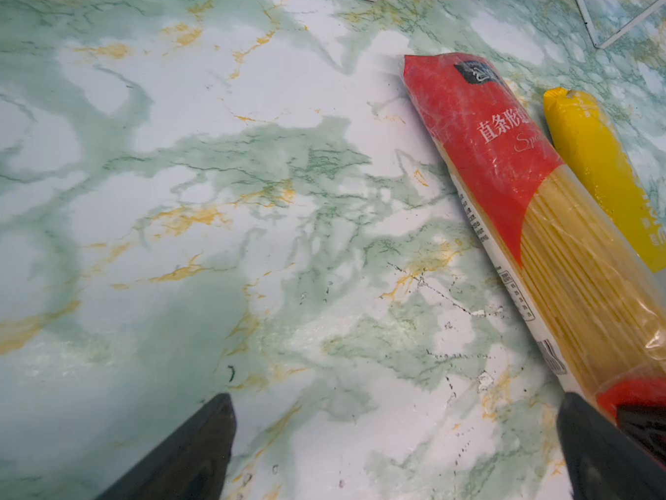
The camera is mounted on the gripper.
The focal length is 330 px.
How far from the spot at [602, 165] is point [503, 200] (cm)? Round it. Write numbers in words.
Answer:
Thirteen centimetres
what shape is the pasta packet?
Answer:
It's long, narrow and roughly rectangular.
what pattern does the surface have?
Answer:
It has a marble pattern with green and gold veins on white.
How far back is the spot at [602, 165] relative to point [480, 201], as seen by the camera (cm)? Round it. Write numbers in words.
Answer:
Four centimetres
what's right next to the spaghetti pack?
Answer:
A yellow package is lying beside it.
Please tell me the depth of point [594, 348] as seen from the camera. (Unit: cm) Round it. Write numbers in words.
Answer:
Sixteen centimetres
